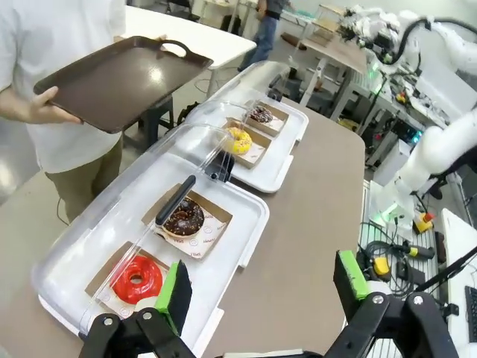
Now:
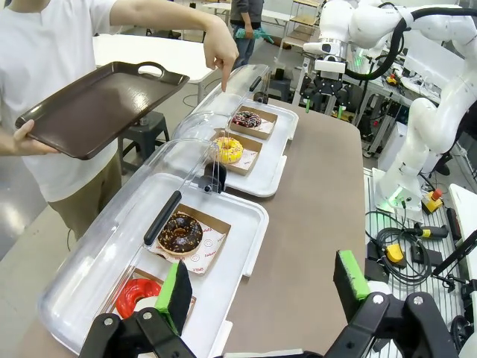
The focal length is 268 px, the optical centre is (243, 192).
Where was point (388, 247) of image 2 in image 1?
[376, 259]
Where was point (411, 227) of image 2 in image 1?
[400, 243]
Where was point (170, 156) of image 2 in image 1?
[183, 139]
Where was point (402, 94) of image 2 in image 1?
[408, 113]
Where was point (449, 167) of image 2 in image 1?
[442, 192]
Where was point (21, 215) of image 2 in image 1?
[14, 175]
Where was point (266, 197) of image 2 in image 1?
[269, 192]
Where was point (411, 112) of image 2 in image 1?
[420, 135]
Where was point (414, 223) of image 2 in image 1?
[403, 240]
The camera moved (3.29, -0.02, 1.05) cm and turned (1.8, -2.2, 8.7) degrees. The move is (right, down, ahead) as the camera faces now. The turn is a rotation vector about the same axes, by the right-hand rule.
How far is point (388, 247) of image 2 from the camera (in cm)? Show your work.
Match in image 1: (376, 259)
Lens distortion: too large to triangulate
Depth by eye ~ 69.5 cm
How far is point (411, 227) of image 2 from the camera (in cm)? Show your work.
Match in image 1: (400, 243)
Lens distortion: too large to triangulate
Depth by eye ~ 77.9 cm
